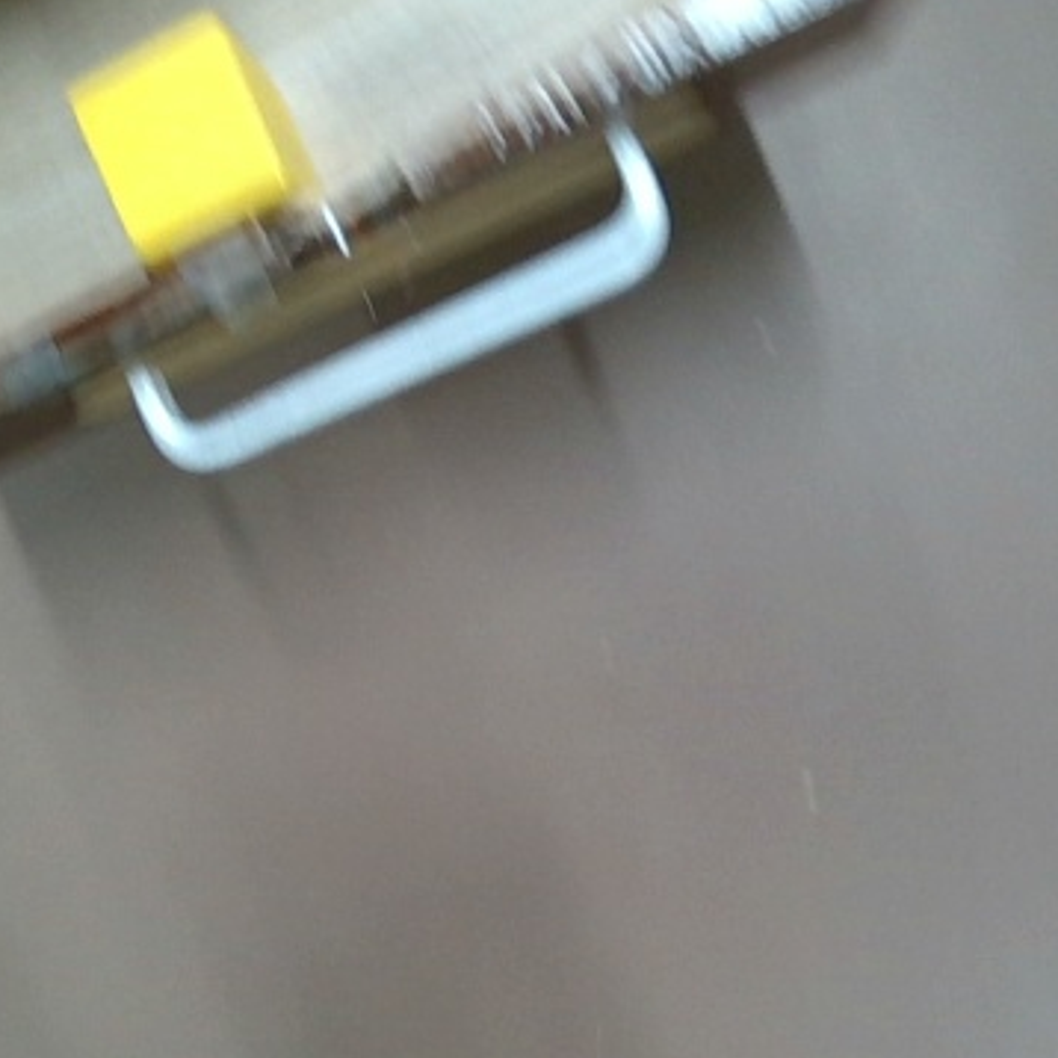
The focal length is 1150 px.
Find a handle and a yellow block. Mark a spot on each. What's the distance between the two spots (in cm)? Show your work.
Handle: pixel (610, 255), depth ≈ 31.0 cm
Yellow block: pixel (196, 149), depth ≈ 31.5 cm
Offset in the image plane ≈ 11.8 cm
Depth offset = 31.5 - 31.0 = 0.5 cm
Distance = sqrt(offset in the image plane^2 + depth offset^2) = sqrt(11.8^2 + 0.5^2) = 11.8 cm
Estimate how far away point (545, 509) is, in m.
0.485
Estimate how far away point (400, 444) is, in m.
0.490
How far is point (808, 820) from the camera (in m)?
0.486
